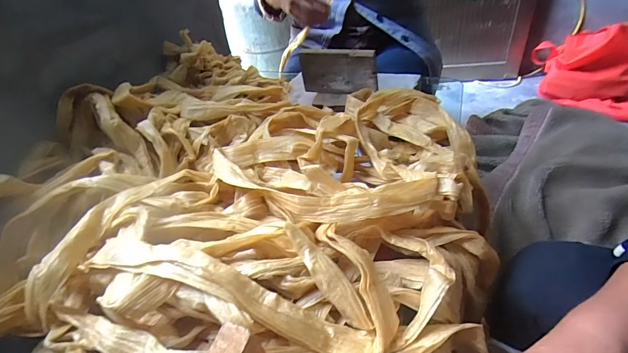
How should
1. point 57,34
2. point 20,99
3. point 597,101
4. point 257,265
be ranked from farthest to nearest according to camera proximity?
1. point 597,101
2. point 57,34
3. point 20,99
4. point 257,265

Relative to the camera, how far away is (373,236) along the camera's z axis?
1.139ft

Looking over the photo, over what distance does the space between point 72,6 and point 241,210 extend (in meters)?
0.37

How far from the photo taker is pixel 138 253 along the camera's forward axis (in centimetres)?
28.9

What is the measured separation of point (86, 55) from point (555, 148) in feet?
2.95

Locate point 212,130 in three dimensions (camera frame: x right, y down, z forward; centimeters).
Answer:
(-13.4, -6.2, 46.4)

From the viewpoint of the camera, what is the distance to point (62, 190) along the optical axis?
35.5 cm

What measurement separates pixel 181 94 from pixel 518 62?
5.399 feet

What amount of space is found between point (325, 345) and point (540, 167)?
656 mm

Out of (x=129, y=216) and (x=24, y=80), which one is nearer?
(x=129, y=216)

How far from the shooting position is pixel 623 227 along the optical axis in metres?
0.62

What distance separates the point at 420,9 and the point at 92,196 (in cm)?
95.0

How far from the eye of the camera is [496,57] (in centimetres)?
162.1

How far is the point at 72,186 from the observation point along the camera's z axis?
1.161 ft

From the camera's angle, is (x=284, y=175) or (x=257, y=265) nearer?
(x=257, y=265)

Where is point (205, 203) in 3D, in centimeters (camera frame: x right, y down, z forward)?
(-11.4, 2.8, 36.9)

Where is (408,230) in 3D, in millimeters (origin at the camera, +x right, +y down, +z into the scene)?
(95, 55, 354)

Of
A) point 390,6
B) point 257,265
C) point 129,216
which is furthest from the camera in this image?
point 390,6

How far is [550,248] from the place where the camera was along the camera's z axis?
37.0 cm

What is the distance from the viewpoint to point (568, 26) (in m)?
1.52

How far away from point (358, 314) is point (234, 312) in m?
0.10

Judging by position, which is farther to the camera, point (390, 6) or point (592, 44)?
point (592, 44)

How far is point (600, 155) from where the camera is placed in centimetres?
72.3
